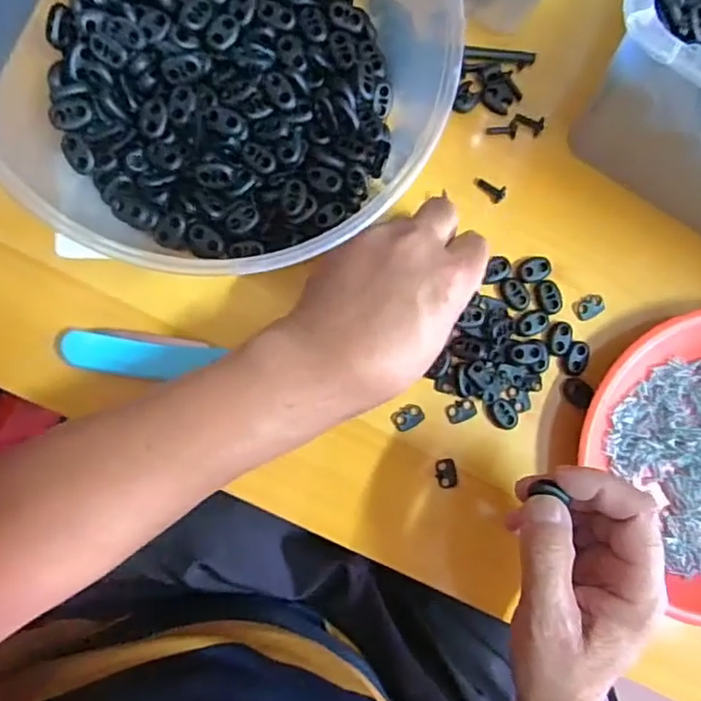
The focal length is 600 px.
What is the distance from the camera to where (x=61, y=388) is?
1.198 feet

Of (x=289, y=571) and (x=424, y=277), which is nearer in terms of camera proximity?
(x=424, y=277)

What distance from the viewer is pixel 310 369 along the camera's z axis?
292 millimetres

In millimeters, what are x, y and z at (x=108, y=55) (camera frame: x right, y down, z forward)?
(-127, -155, 356)

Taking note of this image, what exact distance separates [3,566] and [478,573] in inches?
10.12

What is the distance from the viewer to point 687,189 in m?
0.39

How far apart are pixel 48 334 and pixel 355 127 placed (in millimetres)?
215

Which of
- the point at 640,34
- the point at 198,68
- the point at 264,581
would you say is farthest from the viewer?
the point at 264,581

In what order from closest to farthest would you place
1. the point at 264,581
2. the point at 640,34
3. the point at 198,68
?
the point at 640,34 < the point at 198,68 < the point at 264,581

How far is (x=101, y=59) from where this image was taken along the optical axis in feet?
1.17

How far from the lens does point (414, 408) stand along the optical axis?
0.37 m

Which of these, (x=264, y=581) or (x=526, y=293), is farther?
(x=264, y=581)

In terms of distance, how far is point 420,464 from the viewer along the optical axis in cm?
36.9

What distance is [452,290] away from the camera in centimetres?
29.6

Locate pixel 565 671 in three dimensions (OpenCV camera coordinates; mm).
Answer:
(100, 149, 257)

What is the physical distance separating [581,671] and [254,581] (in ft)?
0.78

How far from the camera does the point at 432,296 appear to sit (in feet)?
0.96

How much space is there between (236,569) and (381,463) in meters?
0.13

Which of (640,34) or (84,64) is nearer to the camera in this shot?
(640,34)

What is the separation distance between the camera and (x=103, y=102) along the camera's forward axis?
35.2cm

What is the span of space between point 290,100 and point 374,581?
32.5 centimetres

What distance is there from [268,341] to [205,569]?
19.0 cm

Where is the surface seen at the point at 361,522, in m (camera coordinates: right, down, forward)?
(0.008, 0.108, 0.366)
